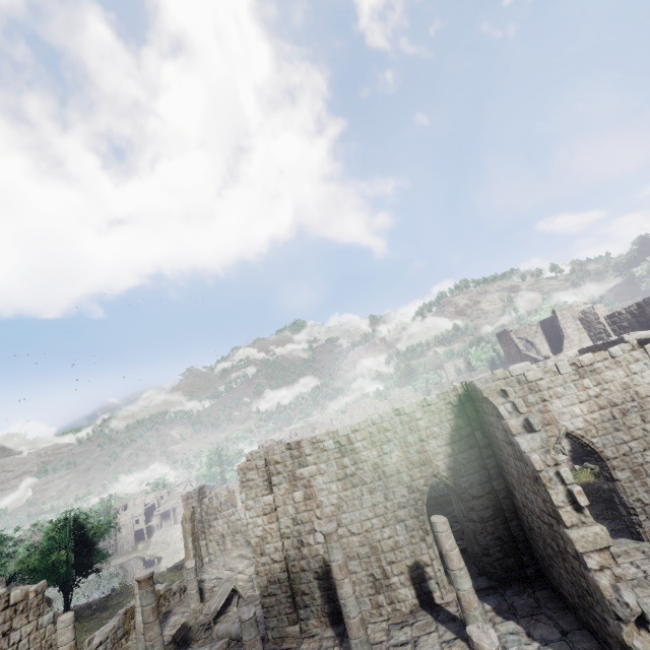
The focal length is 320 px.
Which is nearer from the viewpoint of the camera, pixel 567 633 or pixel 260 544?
pixel 567 633

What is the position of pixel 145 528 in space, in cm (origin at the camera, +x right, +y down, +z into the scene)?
(-3909, 4441, 7088)

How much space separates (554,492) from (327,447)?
8267 millimetres

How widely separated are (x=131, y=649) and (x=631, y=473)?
74.9ft

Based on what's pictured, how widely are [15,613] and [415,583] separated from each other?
605 inches

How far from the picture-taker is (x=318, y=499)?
13.6 metres

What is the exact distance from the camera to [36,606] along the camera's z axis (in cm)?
1313

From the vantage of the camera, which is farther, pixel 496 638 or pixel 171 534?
pixel 171 534

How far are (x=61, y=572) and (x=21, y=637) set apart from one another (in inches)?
796

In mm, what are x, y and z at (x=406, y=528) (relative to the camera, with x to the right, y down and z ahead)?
(3207, 7989, 12750)

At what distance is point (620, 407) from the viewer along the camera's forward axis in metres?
12.2

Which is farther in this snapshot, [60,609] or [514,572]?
[60,609]

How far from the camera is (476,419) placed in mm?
12875

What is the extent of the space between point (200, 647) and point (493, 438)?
14922 mm

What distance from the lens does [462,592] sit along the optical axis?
940 cm

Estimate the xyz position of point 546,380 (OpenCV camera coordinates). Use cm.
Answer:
(885, 221, 1296)

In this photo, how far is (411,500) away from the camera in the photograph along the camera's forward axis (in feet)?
42.5

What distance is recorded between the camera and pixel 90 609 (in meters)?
30.1

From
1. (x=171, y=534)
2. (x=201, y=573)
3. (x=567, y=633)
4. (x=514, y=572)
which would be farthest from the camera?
(x=171, y=534)

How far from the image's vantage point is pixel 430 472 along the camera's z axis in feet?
42.6

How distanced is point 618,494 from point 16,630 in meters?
23.0

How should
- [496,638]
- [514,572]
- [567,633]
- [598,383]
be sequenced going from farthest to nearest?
[598,383] > [514,572] > [567,633] > [496,638]

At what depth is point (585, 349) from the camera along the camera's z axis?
2041 centimetres
